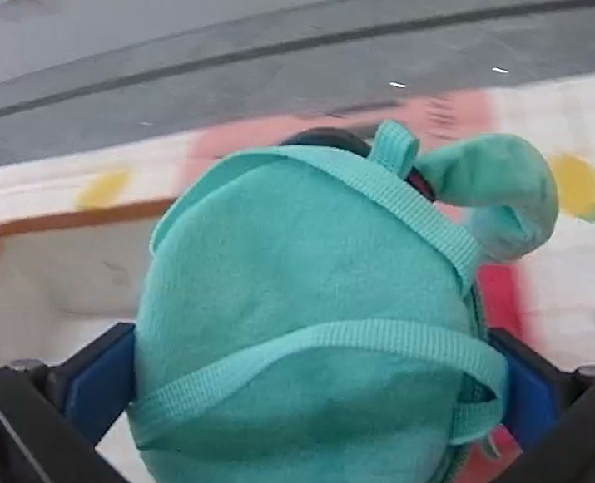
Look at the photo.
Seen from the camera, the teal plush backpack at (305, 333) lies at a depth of 11.1 cm.
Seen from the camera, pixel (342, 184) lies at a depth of 13.0 cm.
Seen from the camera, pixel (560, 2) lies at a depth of 132.4 cm.
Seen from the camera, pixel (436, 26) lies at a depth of 140.4 cm.
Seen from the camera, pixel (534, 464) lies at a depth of 6.7 cm.
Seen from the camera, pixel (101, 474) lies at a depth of 6.6 cm.
